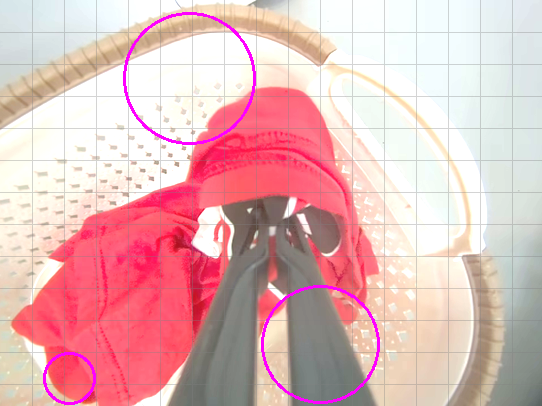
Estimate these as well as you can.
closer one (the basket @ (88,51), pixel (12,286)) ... The basket @ (88,51)
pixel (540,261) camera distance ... 31.5 centimeters
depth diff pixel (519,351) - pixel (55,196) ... 12.3 centimeters
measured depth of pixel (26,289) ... 21.1 centimeters
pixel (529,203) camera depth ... 31.5 centimeters
